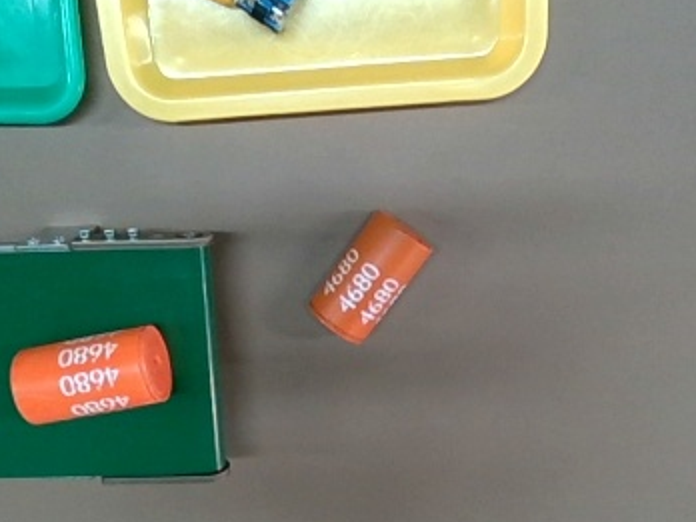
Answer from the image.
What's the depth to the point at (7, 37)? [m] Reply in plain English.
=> That's 0.498 meters.
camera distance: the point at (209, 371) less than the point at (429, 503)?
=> yes
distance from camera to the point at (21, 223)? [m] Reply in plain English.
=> Somewhere near 0.524 meters.
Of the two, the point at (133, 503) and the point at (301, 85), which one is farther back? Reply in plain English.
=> Farther: the point at (133, 503)
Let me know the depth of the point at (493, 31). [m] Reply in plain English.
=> The camera is 0.503 meters from the point at (493, 31).
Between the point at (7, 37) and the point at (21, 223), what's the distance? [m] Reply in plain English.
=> Around 0.117 meters, point to point.
